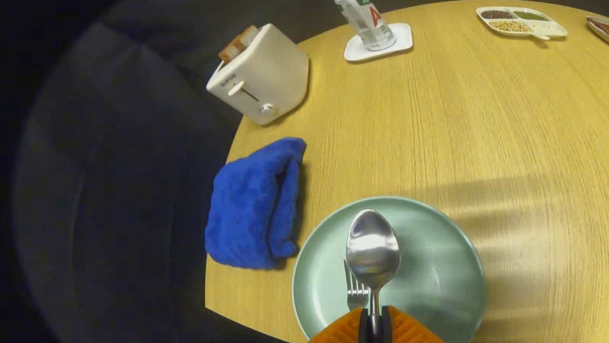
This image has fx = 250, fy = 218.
What's the range from the camera to the folded blue towel seen at (254,205)?
1) 29.2 cm
2) 12.2 cm
3) 18.9 cm
Answer:
1)
What is the distance between the camera and the shiny metal spoon seen at (373,251)?
1) 13.7 cm
2) 26.7 cm
Answer:
1)
What is the Euclidean distance between the shiny metal spoon seen at (373,251) and the folded blue towel seen at (254,205)?
1) 89.5 cm
2) 8.4 cm
3) 40.7 cm
4) 18.5 cm
Answer:
4)
For this image, determine the depth of the cream toaster seen at (260,74).
1) 38.8 cm
2) 27.1 cm
Answer:
1)
Measure the straight-line distance from the metal fork seen at (354,293) to the light wooden table seen at (531,135).
1) 56.4 cm
2) 28.4 cm
3) 40.0 cm
4) 20.1 cm
Answer:
2)
Pixel (172,211) nearer to the lens than the round pale-green plate seen at (443,273)?
1) No
2) Yes
Answer:
1)
quick check: the metal fork seen at (354,293) or the white coaster seen at (402,36) closer to cam?
1) the metal fork
2) the white coaster
Answer:
1)
What distance separates the light wooden table seen at (531,135) from the camera?
1) 45.0 cm
2) 19.0 cm
3) 69.2 cm
4) 29.2 cm
Answer:
2)
